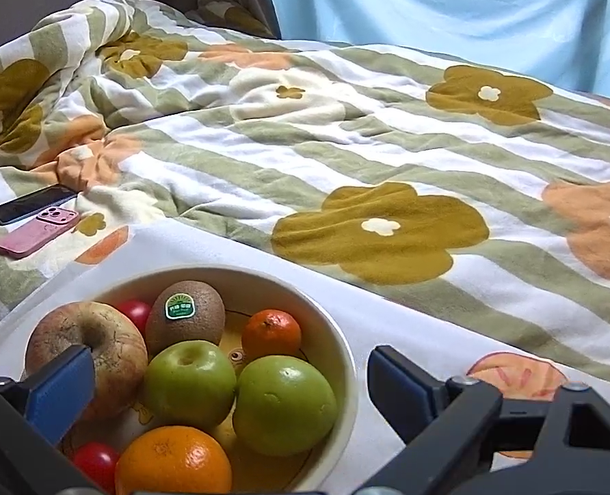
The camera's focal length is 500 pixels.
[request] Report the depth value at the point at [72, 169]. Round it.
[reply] around 89 centimetres
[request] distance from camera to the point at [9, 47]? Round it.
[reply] around 83 centimetres
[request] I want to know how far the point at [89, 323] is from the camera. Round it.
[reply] around 26 centimetres
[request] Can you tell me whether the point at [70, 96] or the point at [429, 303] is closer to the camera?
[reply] the point at [429, 303]
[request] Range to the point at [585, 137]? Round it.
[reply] around 91 centimetres
